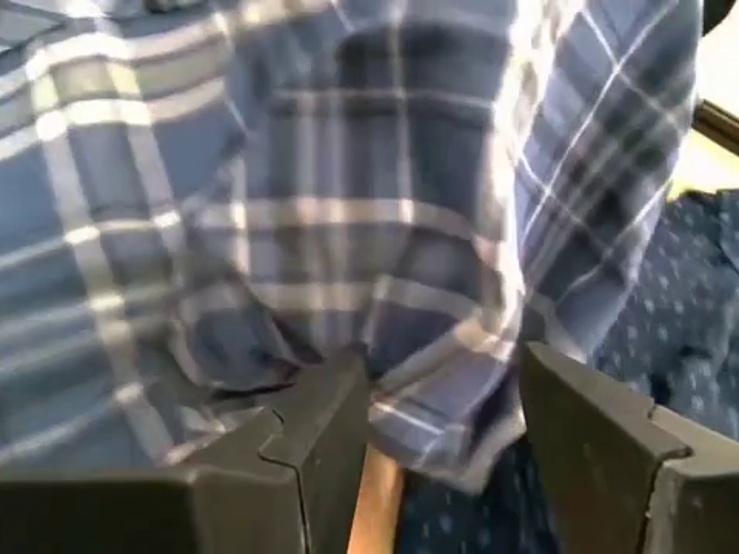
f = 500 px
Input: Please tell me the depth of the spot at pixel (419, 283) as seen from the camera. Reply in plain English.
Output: The depth is 10.9 centimetres.
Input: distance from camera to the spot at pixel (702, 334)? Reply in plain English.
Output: 21.0 centimetres or so.
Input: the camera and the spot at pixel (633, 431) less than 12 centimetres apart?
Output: Yes
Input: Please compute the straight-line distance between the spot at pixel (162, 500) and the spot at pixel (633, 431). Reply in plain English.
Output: Estimated: 5.7 centimetres.
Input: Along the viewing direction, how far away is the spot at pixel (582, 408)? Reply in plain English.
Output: 7.4 centimetres, roughly.
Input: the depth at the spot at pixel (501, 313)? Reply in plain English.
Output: I'd say 10.0 centimetres.
